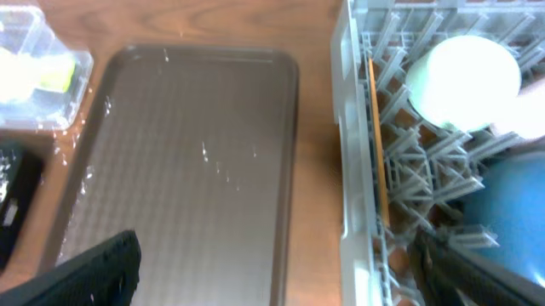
In this image, the rack @ <358, 171> sits on the gripper's right.
The approach depth from the fingertips to the rack @ <358, 171> is about 7 inches.
